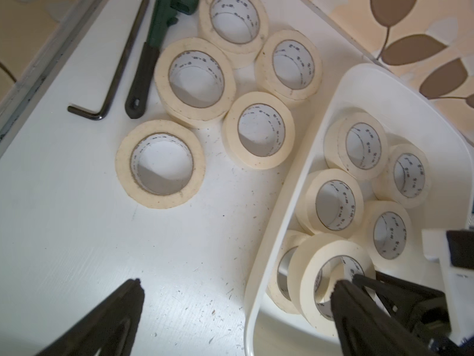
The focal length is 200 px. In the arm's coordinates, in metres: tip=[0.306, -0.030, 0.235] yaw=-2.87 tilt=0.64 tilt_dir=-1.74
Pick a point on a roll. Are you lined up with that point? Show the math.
Roll: pixel (257, 130)
Going straight down, the gripper lands at: (195, 226)
Offset right in the image ≈ 0.105 m
Offset up in the image ≈ 0.151 m
Image right, in the arm's axes = (cos(yaw), sin(yaw)) = (cos(-2.87), sin(-2.87)) = (-0.963, -0.268)
Image up, in the arm's axes = (-sin(yaw), cos(yaw)) = (0.268, -0.963)
Move = offset right · image right + offset up · image up = 0.105 · (-0.963, -0.268) + 0.151 · (0.268, -0.963) = (-0.061, -0.174) m
Goal = tip + move = (0.306, -0.030) + (-0.061, -0.174) = (0.245, -0.204) m
Length of the move = √((-0.061)² + (-0.174)²) = 0.184 m
Lined up (within 0.02 m)? 0.184 ≥ 0.02, so no
